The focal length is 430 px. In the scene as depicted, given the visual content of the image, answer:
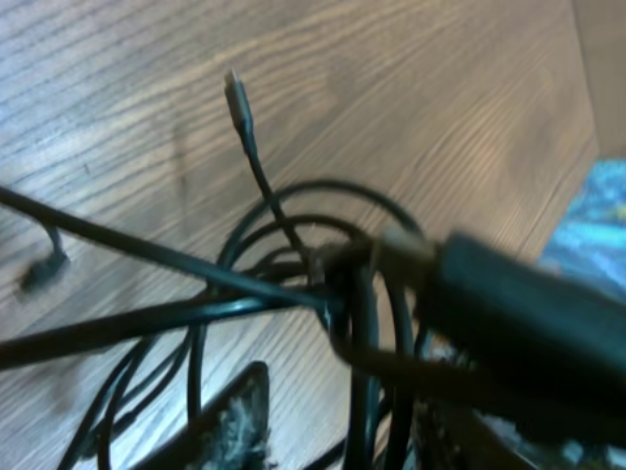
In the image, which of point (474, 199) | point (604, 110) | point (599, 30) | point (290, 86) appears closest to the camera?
point (290, 86)

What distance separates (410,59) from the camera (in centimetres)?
40.4

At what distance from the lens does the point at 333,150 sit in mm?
350

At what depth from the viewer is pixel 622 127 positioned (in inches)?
27.53

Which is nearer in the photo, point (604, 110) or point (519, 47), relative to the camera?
point (519, 47)

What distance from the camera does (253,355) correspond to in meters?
0.314

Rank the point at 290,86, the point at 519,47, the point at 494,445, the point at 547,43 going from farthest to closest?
the point at 547,43 → the point at 519,47 → the point at 290,86 → the point at 494,445

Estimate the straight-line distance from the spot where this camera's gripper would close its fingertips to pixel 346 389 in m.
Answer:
0.296

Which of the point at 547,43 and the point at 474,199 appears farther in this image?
the point at 547,43

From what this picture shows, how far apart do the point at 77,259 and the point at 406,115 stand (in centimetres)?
30.2

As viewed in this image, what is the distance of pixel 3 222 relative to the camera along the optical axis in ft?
0.731

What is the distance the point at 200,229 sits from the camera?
285 millimetres

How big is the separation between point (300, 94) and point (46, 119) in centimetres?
16.9

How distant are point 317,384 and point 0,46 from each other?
29.8cm

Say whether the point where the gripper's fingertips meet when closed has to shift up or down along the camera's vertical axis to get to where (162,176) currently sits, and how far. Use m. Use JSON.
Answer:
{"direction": "up", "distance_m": 0.070}

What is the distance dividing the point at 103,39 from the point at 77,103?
0.040m

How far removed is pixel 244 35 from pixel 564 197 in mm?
576

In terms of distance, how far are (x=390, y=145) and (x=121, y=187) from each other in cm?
23.6

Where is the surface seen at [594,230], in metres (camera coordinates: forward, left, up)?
(0.870, -0.611, 0.010)

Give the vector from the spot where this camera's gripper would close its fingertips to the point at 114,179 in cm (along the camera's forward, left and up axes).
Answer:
(15.8, 12.0, 6.6)

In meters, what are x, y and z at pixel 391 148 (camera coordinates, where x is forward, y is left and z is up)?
(0.394, -0.075, 0.081)

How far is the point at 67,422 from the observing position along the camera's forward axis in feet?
0.798

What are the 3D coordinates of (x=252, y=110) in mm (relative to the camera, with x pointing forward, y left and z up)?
(304, 42, 88)

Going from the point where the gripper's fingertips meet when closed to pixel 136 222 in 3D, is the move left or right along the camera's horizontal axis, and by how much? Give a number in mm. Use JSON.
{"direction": "left", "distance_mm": 111}

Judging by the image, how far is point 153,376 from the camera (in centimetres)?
27.1

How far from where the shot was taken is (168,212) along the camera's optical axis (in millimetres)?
272

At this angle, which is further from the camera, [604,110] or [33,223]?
[604,110]
